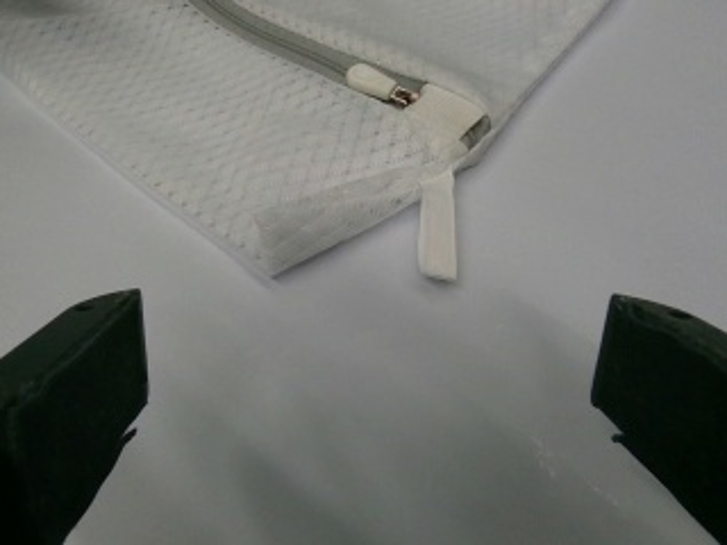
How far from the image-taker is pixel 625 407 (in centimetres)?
8.8

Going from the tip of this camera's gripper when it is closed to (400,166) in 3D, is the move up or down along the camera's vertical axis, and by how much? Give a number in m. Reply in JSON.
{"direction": "up", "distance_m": 0.041}

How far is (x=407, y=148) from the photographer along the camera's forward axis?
166mm

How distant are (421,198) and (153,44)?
13.4cm

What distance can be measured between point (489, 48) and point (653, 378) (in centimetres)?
16.2

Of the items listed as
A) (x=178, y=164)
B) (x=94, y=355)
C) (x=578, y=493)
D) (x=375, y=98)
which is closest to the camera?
(x=94, y=355)

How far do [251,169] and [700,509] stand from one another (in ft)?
0.458

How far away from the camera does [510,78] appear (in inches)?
7.53

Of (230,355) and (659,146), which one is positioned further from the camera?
(659,146)

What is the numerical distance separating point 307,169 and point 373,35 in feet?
0.265

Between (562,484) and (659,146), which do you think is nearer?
(562,484)

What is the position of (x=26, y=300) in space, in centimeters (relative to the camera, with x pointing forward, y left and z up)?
(13.7, 9.9, -0.8)

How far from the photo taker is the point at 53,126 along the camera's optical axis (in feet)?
0.584

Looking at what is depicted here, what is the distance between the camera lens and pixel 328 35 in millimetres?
206

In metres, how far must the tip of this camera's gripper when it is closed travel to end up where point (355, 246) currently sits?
0.037

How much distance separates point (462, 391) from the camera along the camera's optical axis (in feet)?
0.409

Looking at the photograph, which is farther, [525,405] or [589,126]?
[589,126]

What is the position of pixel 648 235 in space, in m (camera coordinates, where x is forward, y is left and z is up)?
(0.154, -0.084, 0.011)

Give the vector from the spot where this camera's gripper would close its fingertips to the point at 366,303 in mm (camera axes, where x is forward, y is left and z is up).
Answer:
(25, -2, -2)

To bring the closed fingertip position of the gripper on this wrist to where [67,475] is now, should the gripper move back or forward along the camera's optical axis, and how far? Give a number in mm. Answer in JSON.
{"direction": "back", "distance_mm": 51}

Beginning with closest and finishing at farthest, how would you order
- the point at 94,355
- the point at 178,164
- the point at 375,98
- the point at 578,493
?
1. the point at 94,355
2. the point at 578,493
3. the point at 178,164
4. the point at 375,98

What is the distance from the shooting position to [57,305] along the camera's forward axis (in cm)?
13.6

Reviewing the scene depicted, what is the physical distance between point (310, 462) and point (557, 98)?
15.4 centimetres

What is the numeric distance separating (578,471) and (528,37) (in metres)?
0.171

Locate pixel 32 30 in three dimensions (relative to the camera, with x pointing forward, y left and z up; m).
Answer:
(0.203, 0.145, 0.107)

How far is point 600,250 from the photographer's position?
0.150 metres

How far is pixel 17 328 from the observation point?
5.20 inches
